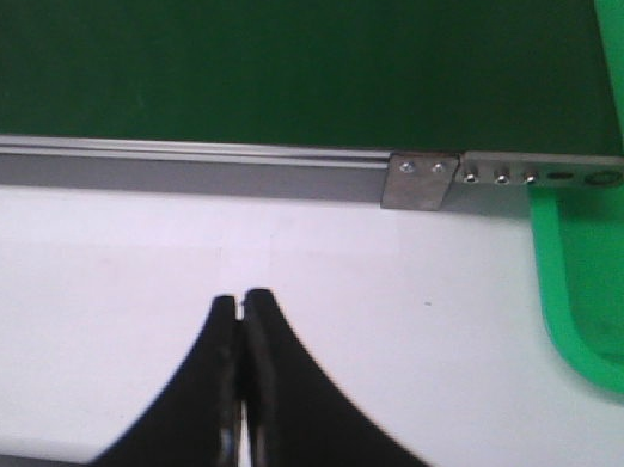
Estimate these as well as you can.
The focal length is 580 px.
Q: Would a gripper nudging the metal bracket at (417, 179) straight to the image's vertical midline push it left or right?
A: left
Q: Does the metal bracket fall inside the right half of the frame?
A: yes
